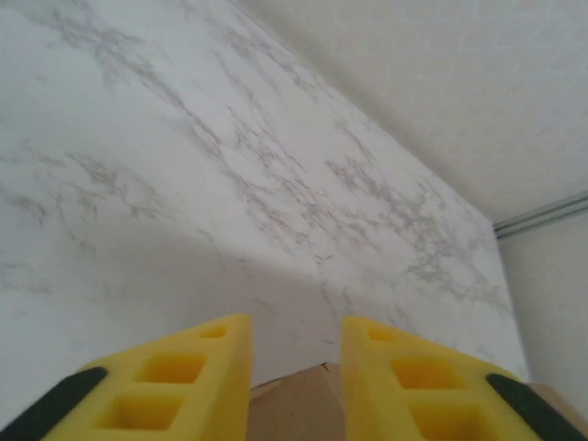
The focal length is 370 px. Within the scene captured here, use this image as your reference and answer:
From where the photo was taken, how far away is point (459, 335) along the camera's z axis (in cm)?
56.9

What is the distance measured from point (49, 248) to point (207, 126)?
0.196 m

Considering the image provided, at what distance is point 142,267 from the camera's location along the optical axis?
0.929ft

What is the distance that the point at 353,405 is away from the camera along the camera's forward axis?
77 mm

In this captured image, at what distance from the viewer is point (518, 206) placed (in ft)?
2.799

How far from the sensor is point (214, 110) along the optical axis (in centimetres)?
39.9

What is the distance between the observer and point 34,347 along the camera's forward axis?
22.1 centimetres

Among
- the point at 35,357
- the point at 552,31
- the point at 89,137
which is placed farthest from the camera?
the point at 552,31

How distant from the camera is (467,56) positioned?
0.555 metres

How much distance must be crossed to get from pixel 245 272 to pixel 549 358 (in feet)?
2.372

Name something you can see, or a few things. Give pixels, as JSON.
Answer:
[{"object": "box", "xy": [294, 412]}]

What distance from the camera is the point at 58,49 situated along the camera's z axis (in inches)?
11.98

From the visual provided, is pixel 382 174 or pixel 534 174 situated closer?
pixel 382 174

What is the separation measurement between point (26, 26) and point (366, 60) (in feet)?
1.472

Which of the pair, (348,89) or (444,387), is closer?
(444,387)

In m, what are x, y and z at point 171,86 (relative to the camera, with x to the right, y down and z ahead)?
(-0.125, -0.137, 0.371)

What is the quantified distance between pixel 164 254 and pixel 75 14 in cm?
23.5

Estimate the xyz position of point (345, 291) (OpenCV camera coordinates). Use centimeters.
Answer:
(6.0, 8.3, 43.0)
